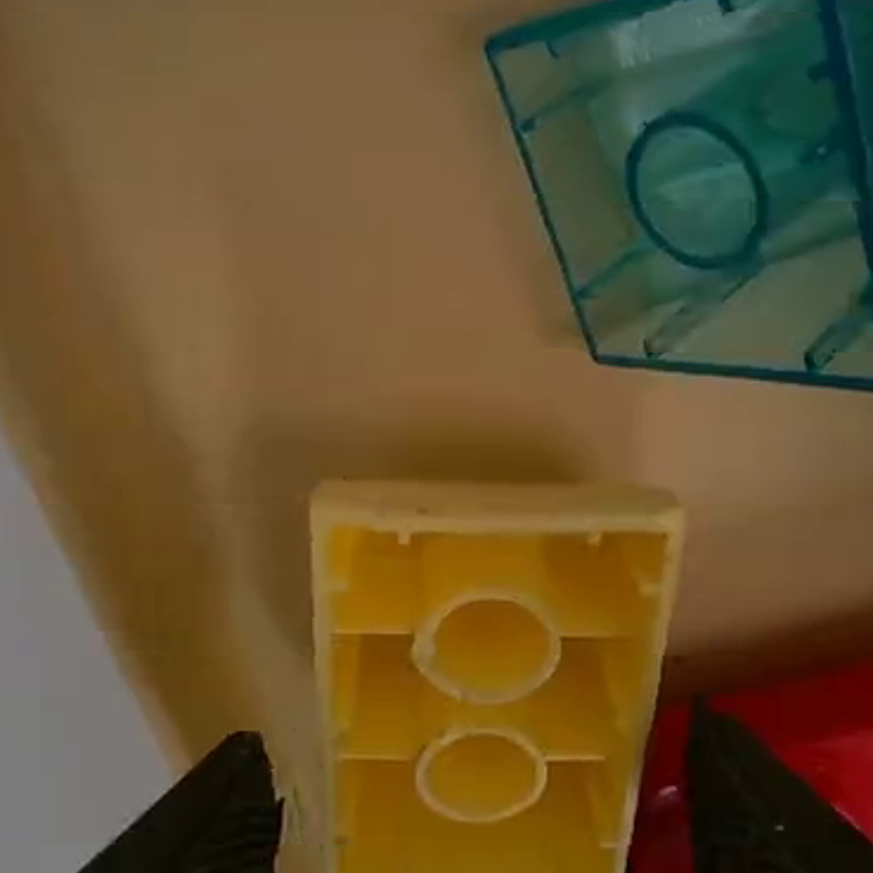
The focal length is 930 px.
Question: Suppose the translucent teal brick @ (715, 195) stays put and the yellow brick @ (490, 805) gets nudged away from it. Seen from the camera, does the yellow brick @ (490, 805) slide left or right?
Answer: left

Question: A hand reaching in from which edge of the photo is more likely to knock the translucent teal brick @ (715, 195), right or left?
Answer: right

